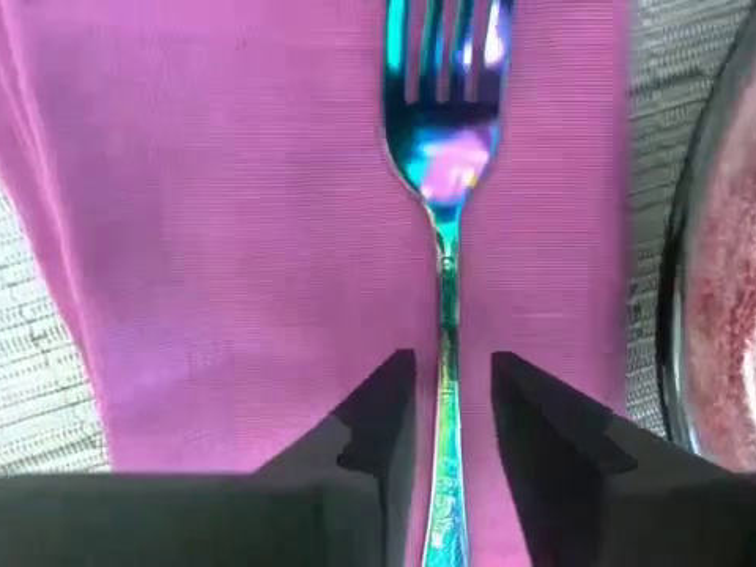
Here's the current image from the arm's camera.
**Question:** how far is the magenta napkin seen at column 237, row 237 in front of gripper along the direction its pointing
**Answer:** 0.7 cm from the fingertips.

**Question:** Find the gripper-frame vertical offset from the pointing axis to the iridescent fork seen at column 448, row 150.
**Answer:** The gripper should go 4.6 cm up.

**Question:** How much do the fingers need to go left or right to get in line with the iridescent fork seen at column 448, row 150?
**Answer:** Probably 0.4 cm left.

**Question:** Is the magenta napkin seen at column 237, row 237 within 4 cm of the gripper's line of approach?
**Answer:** No.

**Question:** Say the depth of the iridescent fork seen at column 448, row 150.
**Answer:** 10.3 cm.

